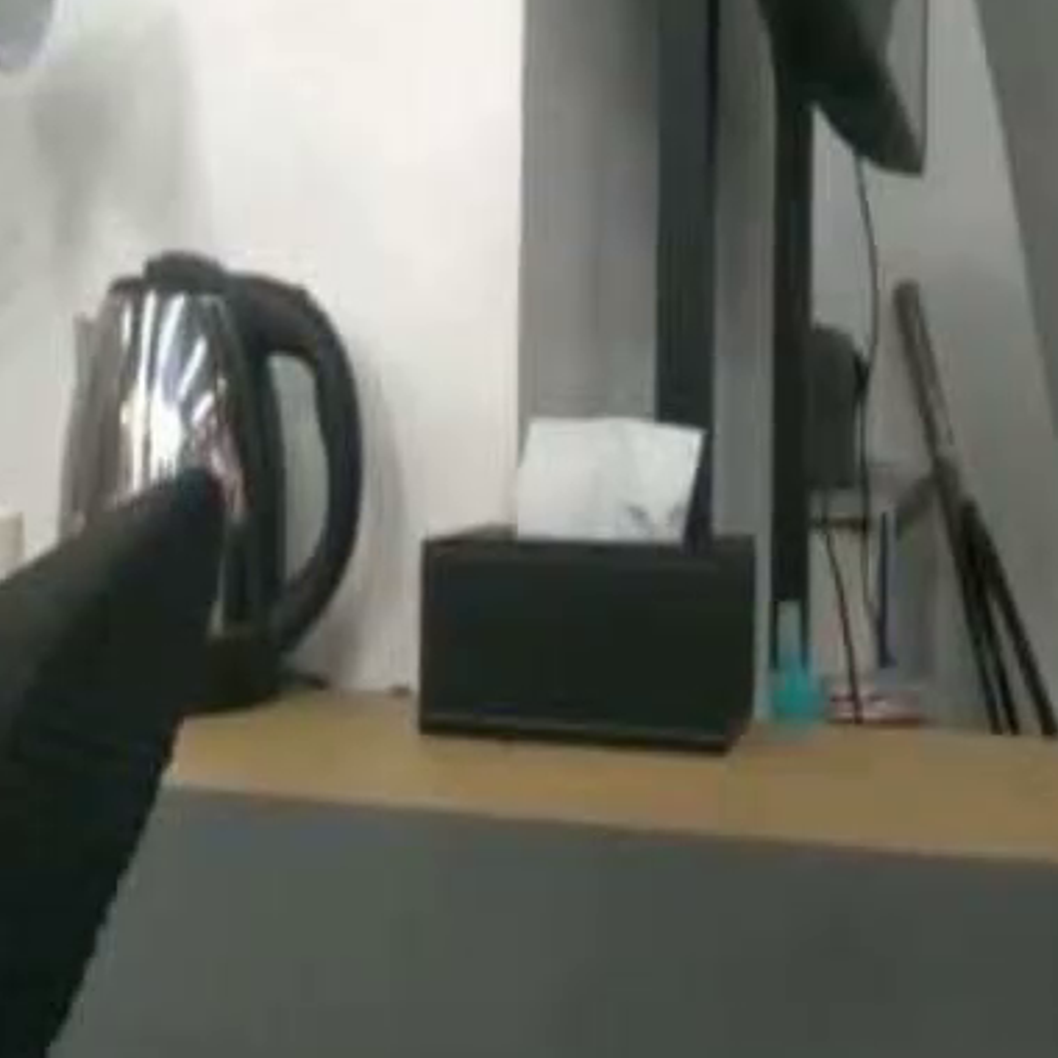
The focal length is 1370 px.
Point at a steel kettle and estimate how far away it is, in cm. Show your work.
Position in the image: (182, 346)
Endpoints: (63, 468), (360, 501)
Size in the image = √((360 - 63)² + (501 - 468)²) = 299 px
Real size ≈ 19.3 cm
Depth = focal length · real size / size in the image = 1370 · 19.3 / 299 = 88.4 cm
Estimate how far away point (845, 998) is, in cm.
47.2
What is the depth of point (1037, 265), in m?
1.954
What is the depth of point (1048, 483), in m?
3.058
